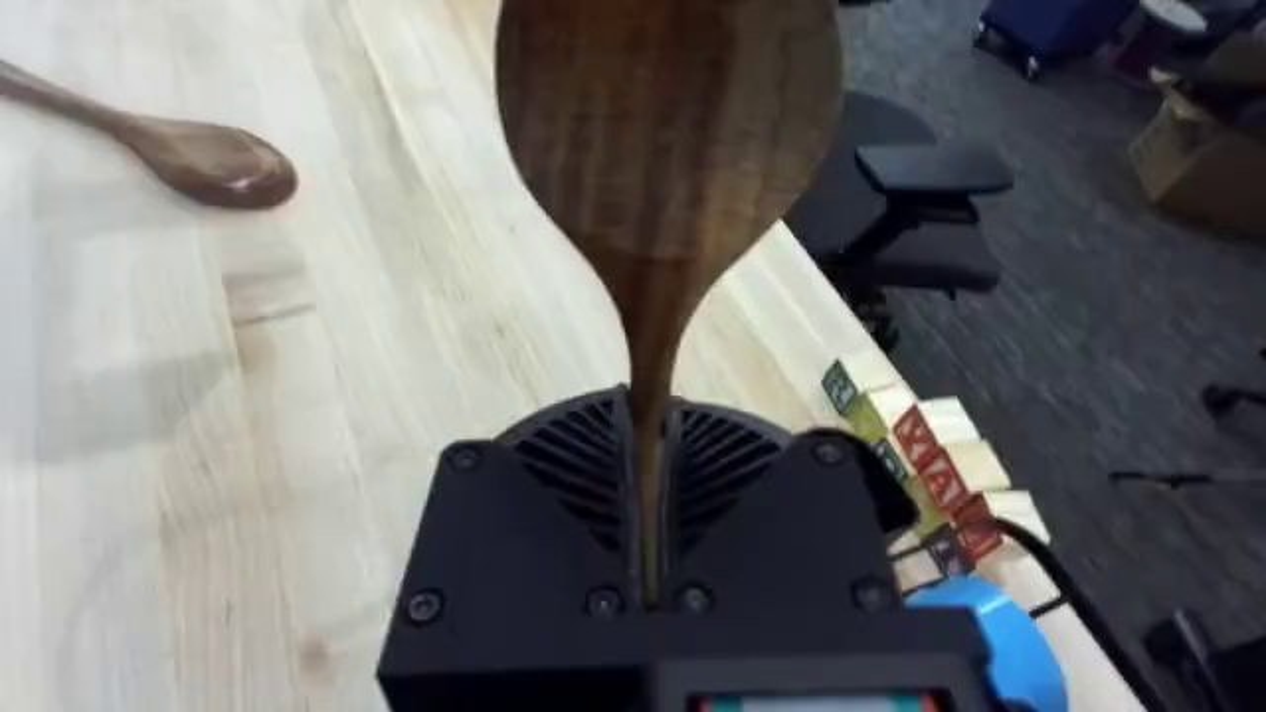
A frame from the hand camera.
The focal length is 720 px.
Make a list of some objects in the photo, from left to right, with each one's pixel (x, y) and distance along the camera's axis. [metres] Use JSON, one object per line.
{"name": "wooden letter block", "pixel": [839, 388], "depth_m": 0.478}
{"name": "wooden letter block", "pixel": [871, 416], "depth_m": 0.457}
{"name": "black office chair", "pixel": [889, 206], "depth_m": 1.006}
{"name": "wooden letter block", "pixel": [889, 455], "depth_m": 0.445}
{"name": "wooden letter block", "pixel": [916, 568], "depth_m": 0.424}
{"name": "wooden letter block", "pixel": [926, 426], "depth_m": 0.418}
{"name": "wooden letter block", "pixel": [930, 517], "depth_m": 0.426}
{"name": "wooden letter block", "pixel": [944, 544], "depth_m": 0.418}
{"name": "wooden letter block", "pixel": [960, 469], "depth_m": 0.402}
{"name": "wooden letter block", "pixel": [1017, 507], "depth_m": 0.394}
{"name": "blue round object", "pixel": [1023, 667], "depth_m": 0.300}
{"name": "cardboard box", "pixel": [1193, 165], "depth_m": 2.445}

